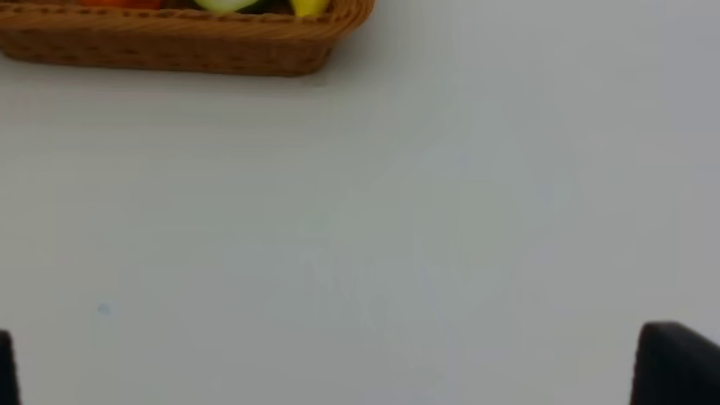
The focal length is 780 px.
From the fingertips, the distance to the fruit basket at pixel (151, 46) comes to forty-three centimetres.
